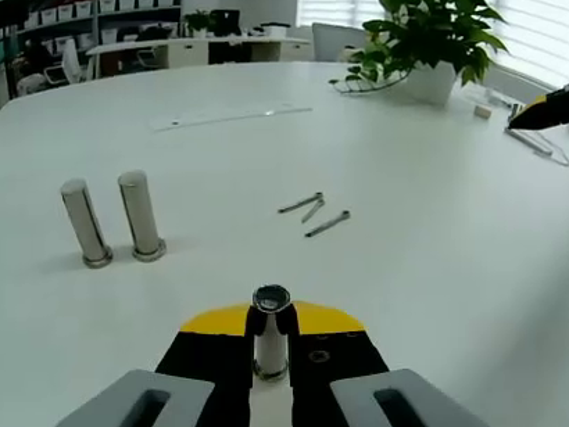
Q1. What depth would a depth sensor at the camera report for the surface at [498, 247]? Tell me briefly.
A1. That's 23.6 cm.

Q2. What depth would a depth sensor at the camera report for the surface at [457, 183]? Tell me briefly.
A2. That's 33.4 cm.

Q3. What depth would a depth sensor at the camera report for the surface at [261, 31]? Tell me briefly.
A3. That's 319.3 cm.

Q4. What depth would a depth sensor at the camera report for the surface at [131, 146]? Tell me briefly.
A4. That's 35.0 cm.

